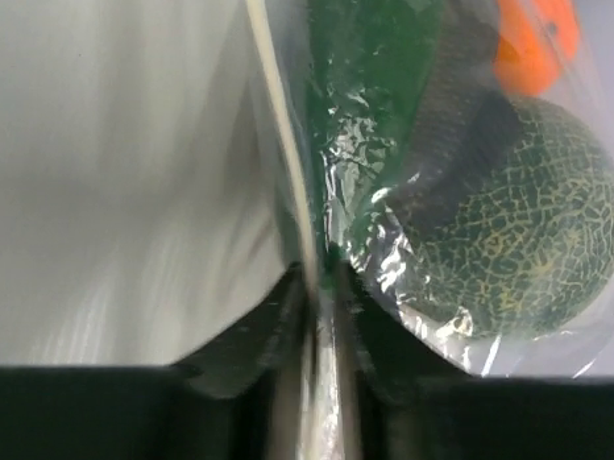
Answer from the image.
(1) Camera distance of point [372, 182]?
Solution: around 6.2 inches
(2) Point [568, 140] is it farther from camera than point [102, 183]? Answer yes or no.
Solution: yes
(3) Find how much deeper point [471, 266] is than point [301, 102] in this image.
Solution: around 1.3 inches
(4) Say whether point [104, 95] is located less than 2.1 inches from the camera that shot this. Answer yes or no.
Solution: no
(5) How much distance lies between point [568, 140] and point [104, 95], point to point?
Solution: around 6.6 inches
